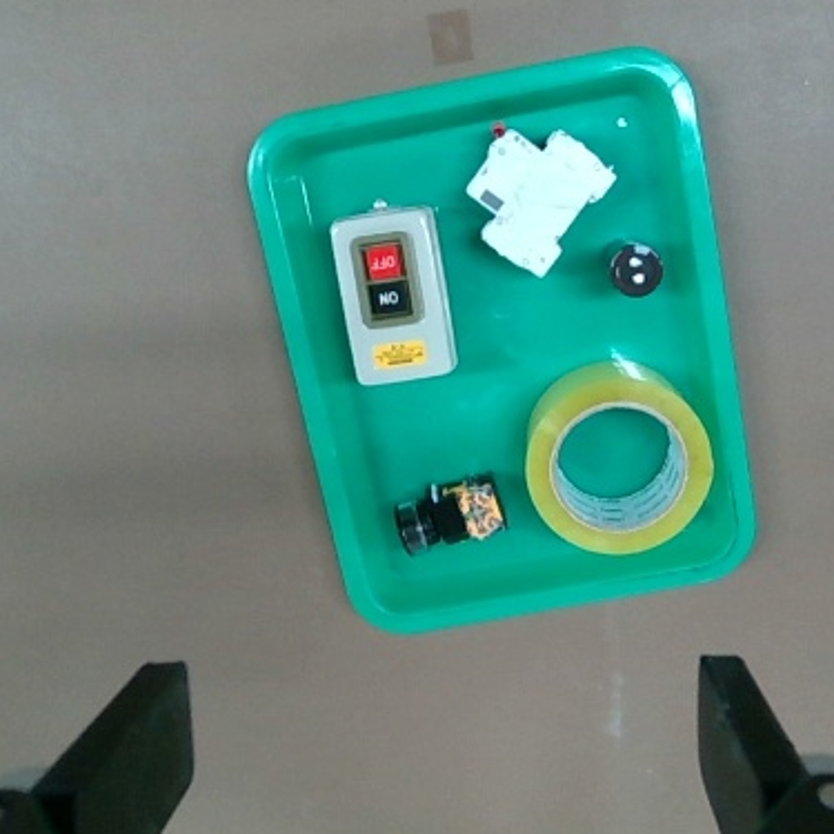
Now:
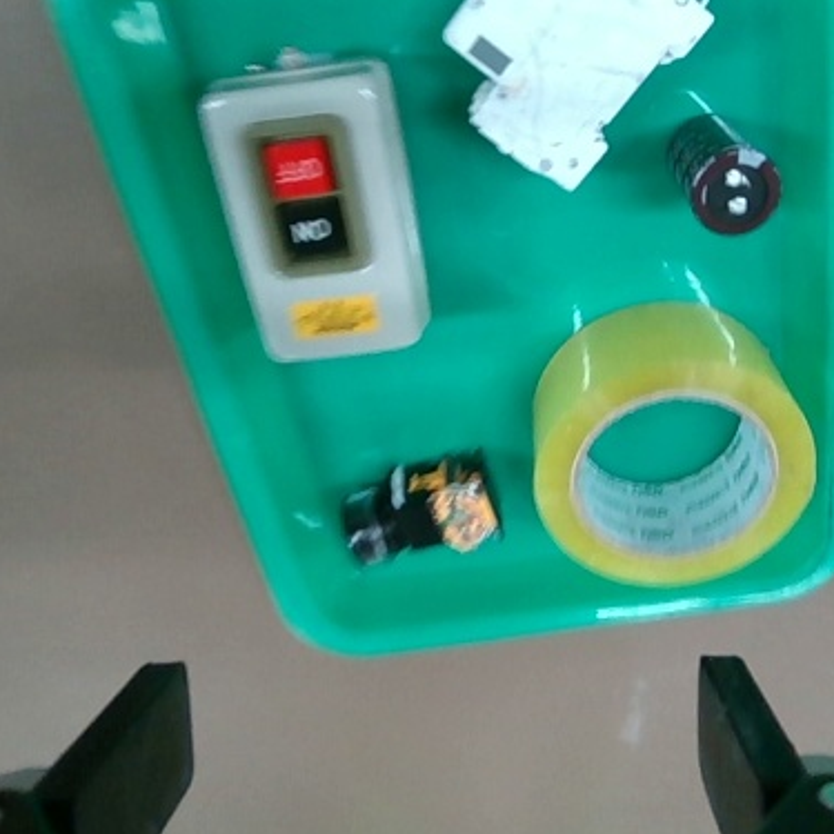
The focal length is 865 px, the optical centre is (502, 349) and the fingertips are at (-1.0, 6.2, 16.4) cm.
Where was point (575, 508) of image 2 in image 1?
[554, 492]
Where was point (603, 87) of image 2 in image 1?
[556, 216]
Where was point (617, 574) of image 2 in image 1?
[586, 543]
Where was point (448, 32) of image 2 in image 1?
[468, 188]
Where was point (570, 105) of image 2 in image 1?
[538, 226]
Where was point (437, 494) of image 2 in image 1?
[460, 497]
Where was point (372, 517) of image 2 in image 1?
[416, 517]
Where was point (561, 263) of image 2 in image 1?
[540, 335]
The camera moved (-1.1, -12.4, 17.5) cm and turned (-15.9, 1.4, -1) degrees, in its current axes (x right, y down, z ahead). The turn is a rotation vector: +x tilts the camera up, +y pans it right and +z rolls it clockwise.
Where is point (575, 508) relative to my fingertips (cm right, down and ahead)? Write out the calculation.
Match in image 1: (554, 492)
Lens distortion: small
Without the rotation = (554, 492) rotated by (15.9, -1.4, 1) degrees = (532, 251)
Disparity in y = 251 − 508 = -257 px
Pixels from centre = 251 − 349 = -98 px
Depth = (focal length × move down − pixels from centre × move ahead) / disparity = (865 × (-12.4) − (-98) × 17.5) / (-257) = (-10726 − (-1715)) / (-257) = -9011 / (-257) = 35.1 cm
Right of the camera = (x − centre x) × depth / focal length = (575 − 502) × 35.1 / 865 = 3.0 cm
Down from the camera = (y − centre y) × depth / focal length = (508 − 349) × 35.1 / 865 = 6.5 cm
From the fingertips = (right, down, depth) − fingertips = (3.0, 6.5, 35.1) − (-1.0, 6.2, 16.4) = (4.0, 0.3, 18.7) cm
Between the fingers? no
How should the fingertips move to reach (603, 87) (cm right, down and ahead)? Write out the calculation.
Match in image 1: (556, 216)
Lens distortion: small
Without the rotation = (556, 216) rotated by (15.9, -1.4, 1) degrees = (543, -47)
Disparity in y = -47 − 87 = -134 px
Pixels from centre = -47 − 349 = -396 px
Depth = (focal length × move down − pixels from centre × move ahead) / disparity = (865 × (-12.4) − (-396) × 17.5) / (-134) = (-10726 − (-6930)) / (-134) = -3796 / (-134) = 28.3 cm
Right of the camera = (x − centre x) × depth / focal length = (603 − 502) × 28.3 / 865 = 3.3 cm
Down from the camera = (y − centre y) × depth / focal length = (87 − 349) × 28.3 / 865 = -8.6 cm
From the fingertips = (right, down, depth) − fingertips = (3.3, -8.6, 28.3) − (-1.0, 6.2, 16.4) = (4.3, -14.8, 11.9) cm
Between the fingers? no
